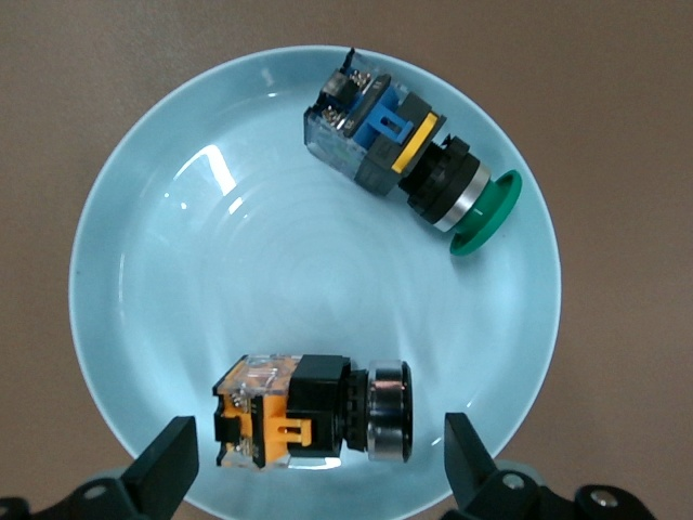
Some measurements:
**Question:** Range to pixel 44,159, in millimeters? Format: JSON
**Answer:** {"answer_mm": 167}

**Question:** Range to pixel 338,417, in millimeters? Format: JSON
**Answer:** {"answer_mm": 142}

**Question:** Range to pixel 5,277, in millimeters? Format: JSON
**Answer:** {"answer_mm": 167}

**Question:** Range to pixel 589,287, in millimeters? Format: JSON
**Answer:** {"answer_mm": 183}

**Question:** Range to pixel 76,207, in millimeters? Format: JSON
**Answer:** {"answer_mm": 168}

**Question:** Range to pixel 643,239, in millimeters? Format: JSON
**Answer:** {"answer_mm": 184}

